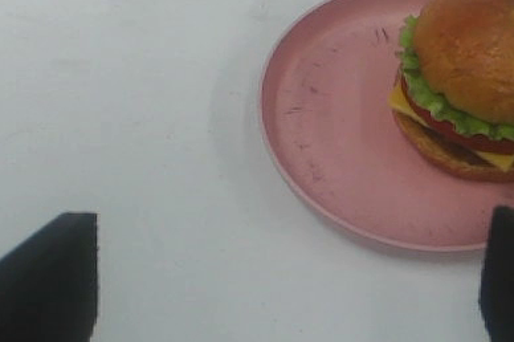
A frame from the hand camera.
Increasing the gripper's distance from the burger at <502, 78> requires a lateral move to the left.
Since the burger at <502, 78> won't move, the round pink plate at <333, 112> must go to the right in the image to meet it.
